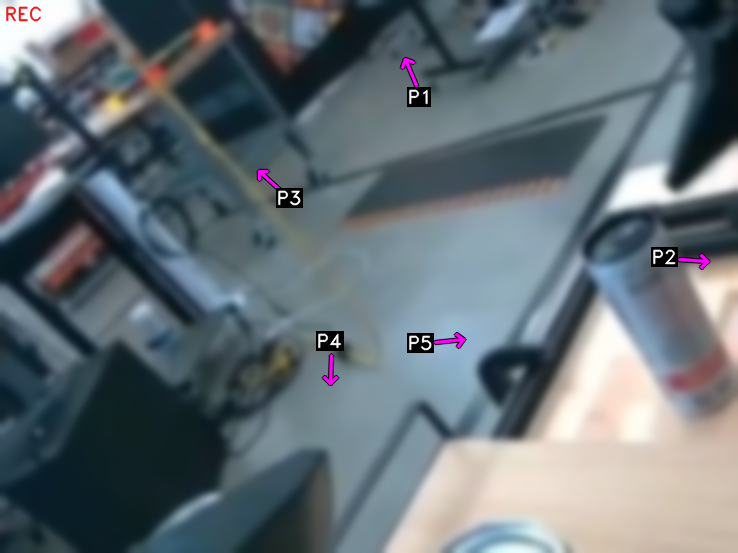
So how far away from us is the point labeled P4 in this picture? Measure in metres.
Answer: 2.82 meters
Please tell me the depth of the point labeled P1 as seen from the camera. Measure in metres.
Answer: 5.40 meters
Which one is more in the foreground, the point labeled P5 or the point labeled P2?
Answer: the point labeled P2
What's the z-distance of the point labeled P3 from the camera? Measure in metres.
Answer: 5.13 meters
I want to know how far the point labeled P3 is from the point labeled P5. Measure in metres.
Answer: 2.93 meters
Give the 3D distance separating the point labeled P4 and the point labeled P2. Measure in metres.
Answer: 2.21 meters
